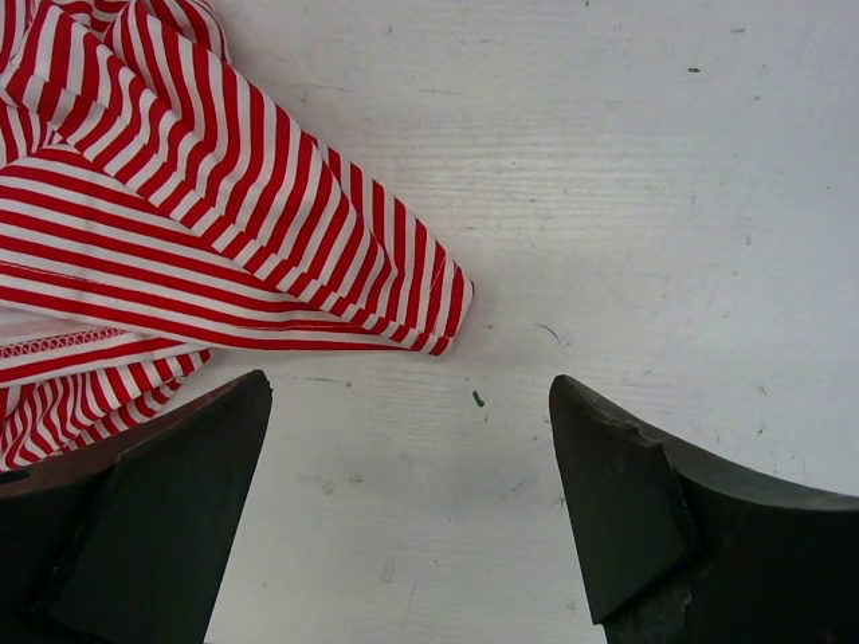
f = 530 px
Operator: gripper pushed 60 millimetres where it points... still short of the striped cloth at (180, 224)?
Robot: Yes
Operator: Which way is the striped cloth from the gripper, left or right?
Robot: left
